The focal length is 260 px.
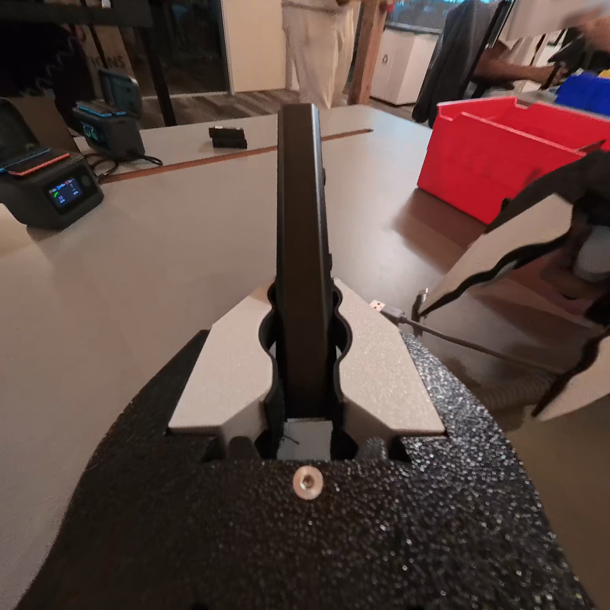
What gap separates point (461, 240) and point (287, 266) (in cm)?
29.6

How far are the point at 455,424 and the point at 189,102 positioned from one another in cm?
399.9

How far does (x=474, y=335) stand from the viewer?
0.222 m

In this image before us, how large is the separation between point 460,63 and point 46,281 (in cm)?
226.0

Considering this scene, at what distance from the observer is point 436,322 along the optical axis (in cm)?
22.8

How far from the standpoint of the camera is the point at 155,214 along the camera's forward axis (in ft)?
0.968

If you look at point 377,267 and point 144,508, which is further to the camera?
point 377,267

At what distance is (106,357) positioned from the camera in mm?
179

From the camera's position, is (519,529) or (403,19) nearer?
(519,529)

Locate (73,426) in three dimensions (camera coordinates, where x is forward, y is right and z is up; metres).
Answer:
(0.150, -0.136, -0.071)

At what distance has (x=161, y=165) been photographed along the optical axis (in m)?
0.374

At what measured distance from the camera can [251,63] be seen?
334.6 centimetres

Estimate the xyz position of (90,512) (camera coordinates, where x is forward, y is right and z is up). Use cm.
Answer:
(4.9, -4.1, -3.9)

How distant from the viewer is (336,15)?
167.1 cm

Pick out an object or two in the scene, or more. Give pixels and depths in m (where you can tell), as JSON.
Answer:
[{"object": "black hub", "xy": [300, 211], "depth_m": 0.117}, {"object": "small black block", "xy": [227, 137], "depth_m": 0.426}, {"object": "bare silver plug", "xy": [378, 305]}, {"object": "tabletop", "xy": [165, 264], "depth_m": 0.244}, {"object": "red bin", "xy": [495, 158], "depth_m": 0.301}, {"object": "grey cable", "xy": [462, 343]}]

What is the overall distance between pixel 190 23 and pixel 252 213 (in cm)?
404.1

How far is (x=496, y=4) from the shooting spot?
147.9 centimetres

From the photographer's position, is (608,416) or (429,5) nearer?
(608,416)
